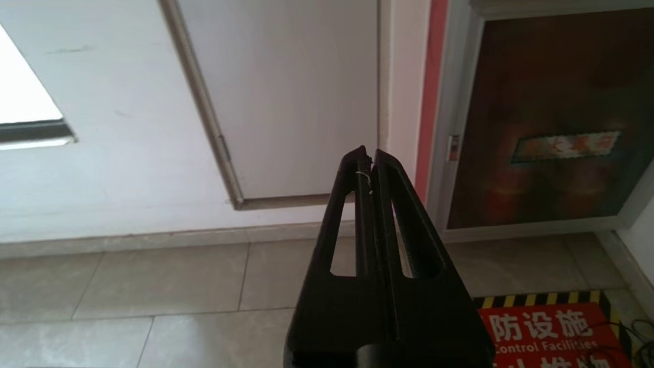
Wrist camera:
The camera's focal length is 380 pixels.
<question>Let me check the distance from the surface at <362, 120> to the surface at <499, 63>. Report lengths in meters. No need to be exact. Digits only.</question>
<answer>0.5</answer>
<question>Let me check the distance from the surface at <207, 354> to the surface at <64, 160>. Report lengths in meters. No need to be exact. Digits only.</question>
<answer>0.8</answer>
<question>Let me check the distance from the surface at <216, 245> to the surface at <449, 12>. Report lengths in meters. No need to be exact. Digits only.</question>
<answer>1.2</answer>
<question>Along the optical axis, what's the offset from the surface at <499, 63> to the surface at <207, 354> (meters)? No need to be exact. Digits only.</question>
<answer>0.4</answer>
<question>what depth is the surface at <216, 245> at
Report lengths in meters. No need to be exact. Digits only.</question>
<answer>1.6</answer>
<question>What's farther from the viewpoint: the surface at <449, 12> or the surface at <64, 160>?</question>
<answer>surface at <64, 160></answer>
